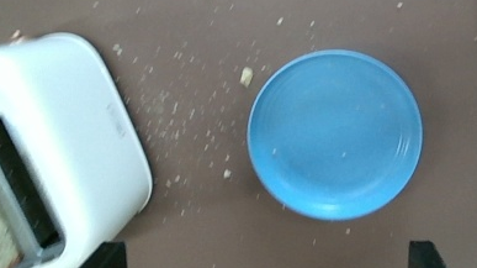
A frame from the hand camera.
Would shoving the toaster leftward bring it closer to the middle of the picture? no
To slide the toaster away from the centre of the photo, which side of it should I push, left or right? right
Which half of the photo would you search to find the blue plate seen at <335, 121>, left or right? right
